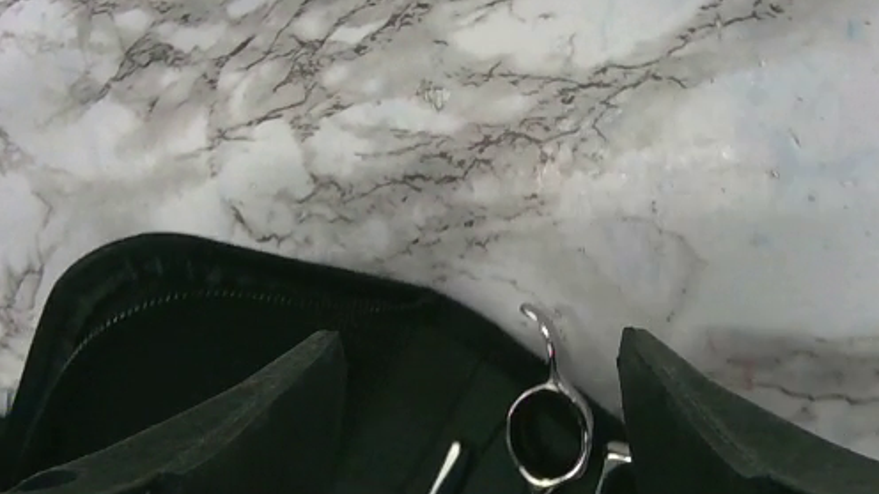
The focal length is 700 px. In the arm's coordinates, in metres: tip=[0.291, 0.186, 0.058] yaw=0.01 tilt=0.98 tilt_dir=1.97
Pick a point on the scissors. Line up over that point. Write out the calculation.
Scissors: at (552, 459)
Where the gripper would land: (565, 328)
Gap right in the image ≈ -0.002 m
Gap up in the image ≈ -0.035 m
Image right, in the arm's axes = (cos(yaw), sin(yaw)) = (cos(0.01), sin(0.01)) = (1.000, 0.010)
Image up, in the arm's axes = (-sin(yaw), cos(yaw)) = (-0.010, 1.000)
Move = gap right × image right + gap up × image up = -0.002 × (1.000, 0.010) + (-0.035) × (-0.010, 1.000) = (-0.002, -0.035) m
Target = tip + move = (0.291, 0.186) + (-0.002, -0.035) = (0.289, 0.151) m
Distance to move = √((-0.002)² + (-0.035)²) = 0.035 m
Lined up before moving (within 0.02 m)? 0.035 ≥ 0.02, so no
